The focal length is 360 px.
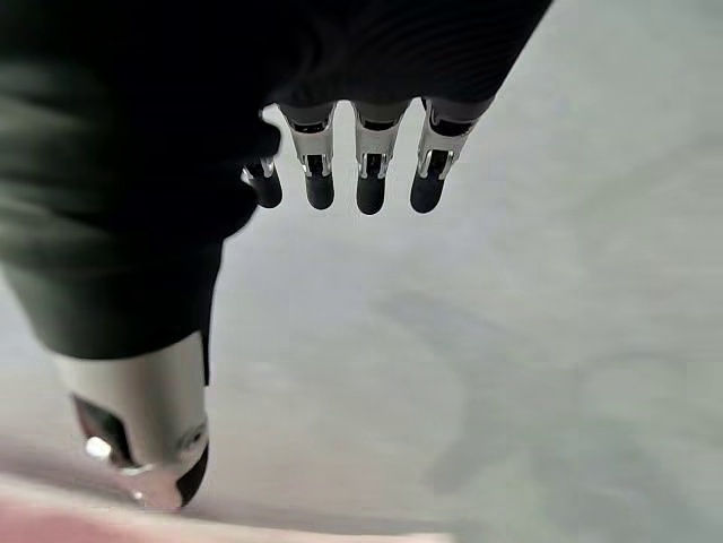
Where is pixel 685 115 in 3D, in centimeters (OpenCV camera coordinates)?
(39.3, -19.8, 40.1)

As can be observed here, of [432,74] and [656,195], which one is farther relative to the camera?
[656,195]

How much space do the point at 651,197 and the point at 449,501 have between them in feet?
1.19

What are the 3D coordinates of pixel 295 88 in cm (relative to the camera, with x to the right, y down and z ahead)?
(-1.0, -4.1, 7.3)

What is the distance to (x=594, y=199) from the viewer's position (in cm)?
34.7

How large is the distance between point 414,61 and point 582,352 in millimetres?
325

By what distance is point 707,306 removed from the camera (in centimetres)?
36.1

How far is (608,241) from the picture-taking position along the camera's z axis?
34.2 centimetres

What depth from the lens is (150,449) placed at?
6.7 centimetres

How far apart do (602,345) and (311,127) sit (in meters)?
0.33

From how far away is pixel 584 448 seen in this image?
0.974ft

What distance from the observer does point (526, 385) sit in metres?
0.29

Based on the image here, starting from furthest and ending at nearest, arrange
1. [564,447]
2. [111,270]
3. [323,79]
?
[564,447]
[323,79]
[111,270]

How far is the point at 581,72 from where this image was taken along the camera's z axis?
0.37m

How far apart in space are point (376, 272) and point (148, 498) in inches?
8.72

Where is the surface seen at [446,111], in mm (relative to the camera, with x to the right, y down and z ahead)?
(32, -55, 110)

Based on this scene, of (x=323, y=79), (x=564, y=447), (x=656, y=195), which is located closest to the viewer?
(x=323, y=79)

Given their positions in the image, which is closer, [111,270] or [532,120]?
[111,270]

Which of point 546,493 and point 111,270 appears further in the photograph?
point 546,493

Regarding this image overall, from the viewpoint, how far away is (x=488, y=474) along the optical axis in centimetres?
27.1

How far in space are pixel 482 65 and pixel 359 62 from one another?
1.10 inches

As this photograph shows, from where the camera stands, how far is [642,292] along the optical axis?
34.1 centimetres

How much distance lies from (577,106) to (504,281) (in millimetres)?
211
